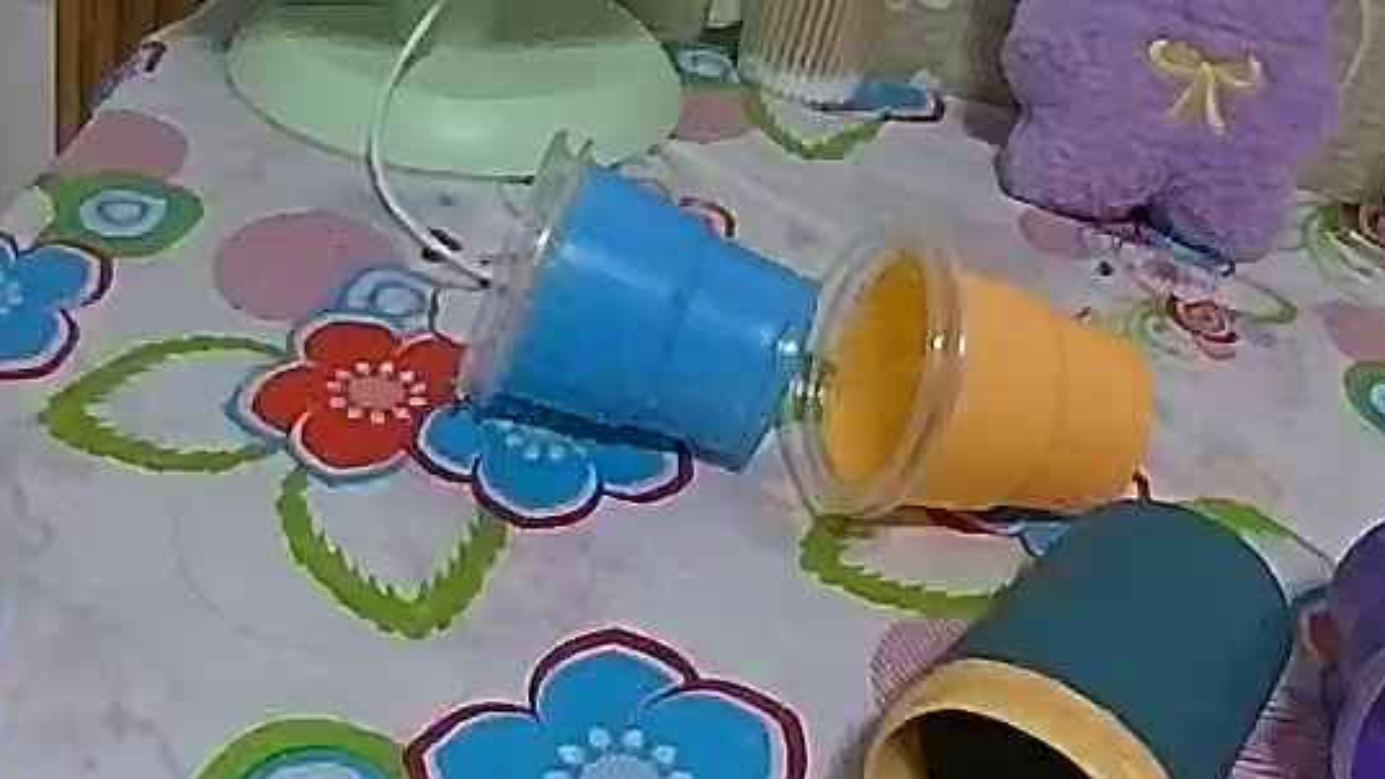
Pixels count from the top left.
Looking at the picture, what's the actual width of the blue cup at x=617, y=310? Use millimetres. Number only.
80

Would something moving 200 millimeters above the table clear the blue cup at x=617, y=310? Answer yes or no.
Yes

